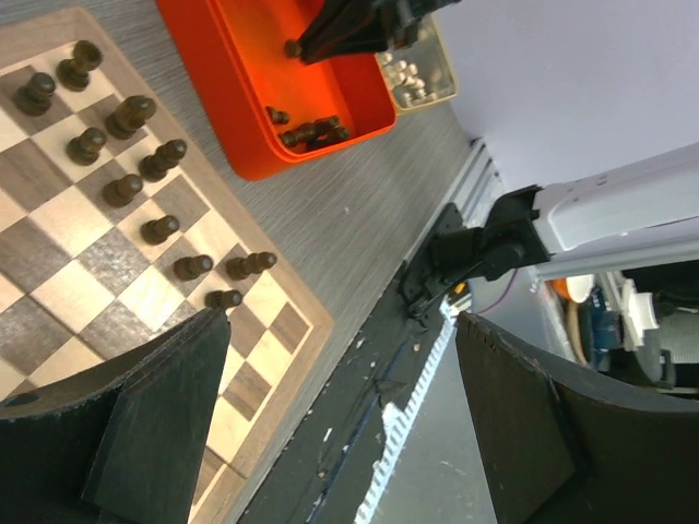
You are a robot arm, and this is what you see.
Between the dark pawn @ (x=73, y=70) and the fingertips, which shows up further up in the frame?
The dark pawn @ (x=73, y=70) is further up in the frame.

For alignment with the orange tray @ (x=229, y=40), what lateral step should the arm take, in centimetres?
For the orange tray @ (x=229, y=40): 8.0 centimetres to the left.

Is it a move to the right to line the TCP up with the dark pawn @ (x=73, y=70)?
No.

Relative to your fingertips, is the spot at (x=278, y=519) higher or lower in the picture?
In the picture, the spot at (x=278, y=519) appears lower than the fingertips.

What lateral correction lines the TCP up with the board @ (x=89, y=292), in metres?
Estimate: 0.140 metres to the left.

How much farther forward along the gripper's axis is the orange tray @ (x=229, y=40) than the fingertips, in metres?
About 0.233 metres.

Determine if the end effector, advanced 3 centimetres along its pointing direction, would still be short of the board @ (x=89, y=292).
Yes.

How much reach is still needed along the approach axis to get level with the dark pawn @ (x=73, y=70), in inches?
Something like 6.0 inches.

